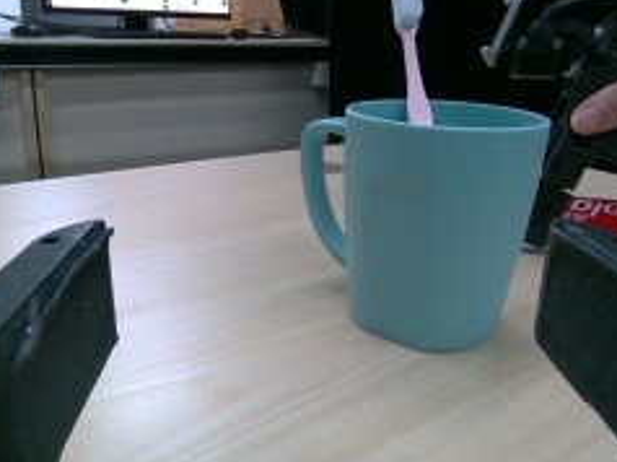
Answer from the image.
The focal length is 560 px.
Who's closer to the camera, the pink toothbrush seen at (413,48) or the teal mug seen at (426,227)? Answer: It's the teal mug.
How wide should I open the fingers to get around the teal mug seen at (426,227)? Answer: roughly 10.7 cm
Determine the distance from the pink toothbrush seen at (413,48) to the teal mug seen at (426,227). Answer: My estimate is 11.4 cm.
